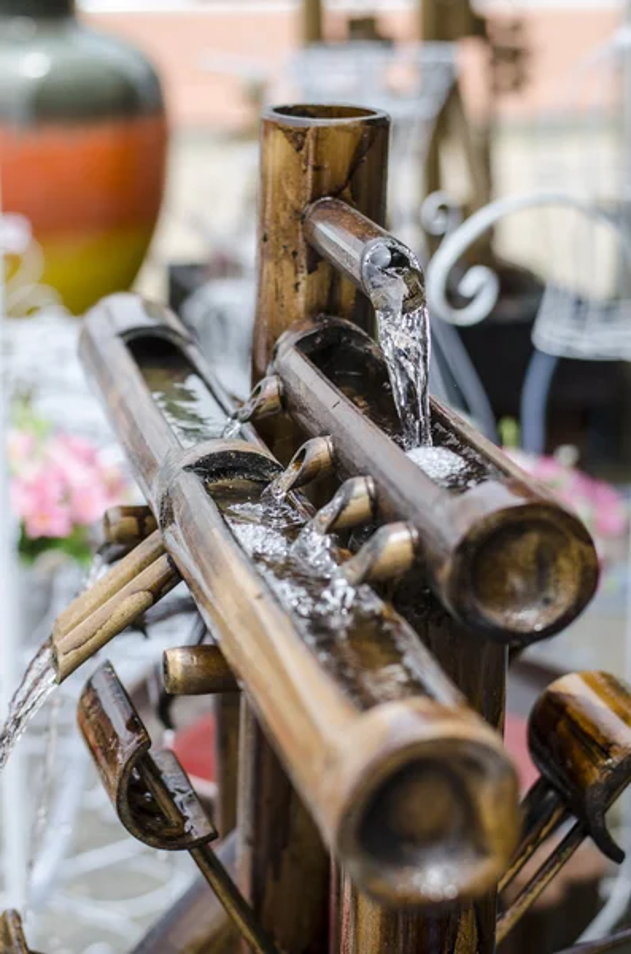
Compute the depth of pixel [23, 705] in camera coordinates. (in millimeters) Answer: 1648 millimeters
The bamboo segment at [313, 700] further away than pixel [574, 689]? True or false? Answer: false
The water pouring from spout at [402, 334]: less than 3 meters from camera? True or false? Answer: true
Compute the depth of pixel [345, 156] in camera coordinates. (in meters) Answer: 1.633 meters
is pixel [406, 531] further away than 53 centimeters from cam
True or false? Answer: true
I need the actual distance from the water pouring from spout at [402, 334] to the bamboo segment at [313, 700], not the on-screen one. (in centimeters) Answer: 38.6 centimeters
